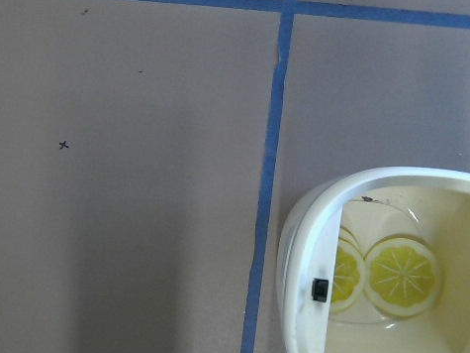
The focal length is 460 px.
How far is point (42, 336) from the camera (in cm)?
37.9
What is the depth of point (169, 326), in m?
0.373
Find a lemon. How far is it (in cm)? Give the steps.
Pixel: (403, 284)
Opposite edges: (403, 238), (403, 316)
Span in pixels = 316 - 238 = 78 px
True span ≈ 6.1 cm
Distance from the camera = focal length × true span / span in pixels = 460 × 6.1 / 78 = 36.0 cm
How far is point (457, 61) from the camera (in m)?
0.350
